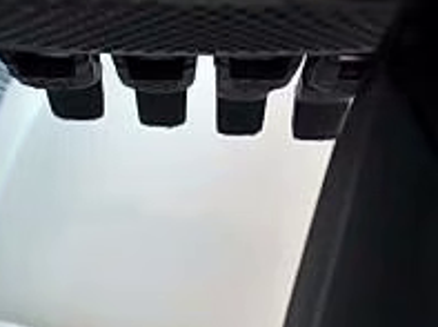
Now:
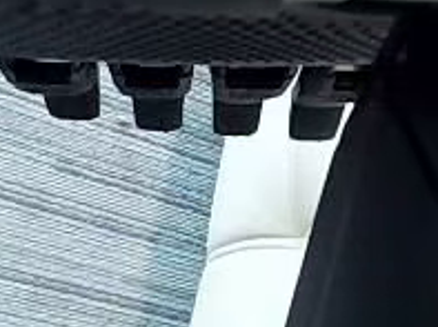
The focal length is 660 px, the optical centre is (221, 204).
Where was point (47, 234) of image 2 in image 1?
out of view
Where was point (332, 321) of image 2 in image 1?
on the gripper
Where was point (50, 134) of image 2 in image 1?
out of view
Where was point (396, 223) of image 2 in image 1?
on the gripper
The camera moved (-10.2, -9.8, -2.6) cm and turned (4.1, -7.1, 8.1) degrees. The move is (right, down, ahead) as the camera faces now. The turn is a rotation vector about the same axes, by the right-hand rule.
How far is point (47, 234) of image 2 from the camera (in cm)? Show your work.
Same point in image 1: out of view, so can't triangulate
Depth: about 65.2 cm
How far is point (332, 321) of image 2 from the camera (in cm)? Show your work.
Same point in image 1: it moves with the camera, so can't triangulate
Depth: about 6.2 cm
